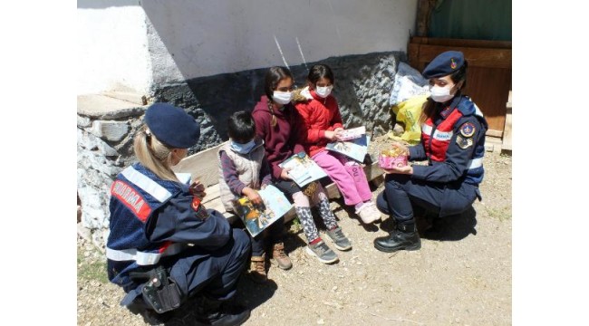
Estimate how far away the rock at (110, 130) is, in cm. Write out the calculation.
Endpoints: (90, 130), (128, 131)
True size ≈ 28.1 cm
Apparent size = √((128 − 90)² + (131 − 130)²) = 38 px
Focal length ≈ 430 px
Depth = focal length × true size ÷ apparent size = 430 × 28.1 ÷ 38 = 318.0 cm
